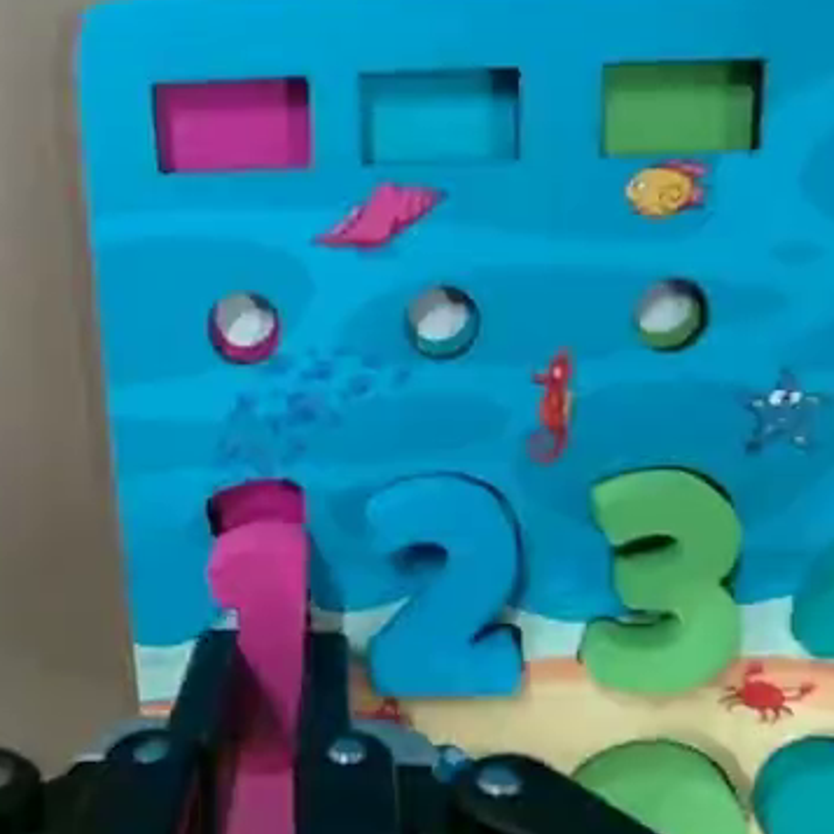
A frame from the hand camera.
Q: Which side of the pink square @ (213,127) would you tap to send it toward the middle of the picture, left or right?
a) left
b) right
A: a)
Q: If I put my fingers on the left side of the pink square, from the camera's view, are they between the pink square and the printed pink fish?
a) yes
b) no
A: b)
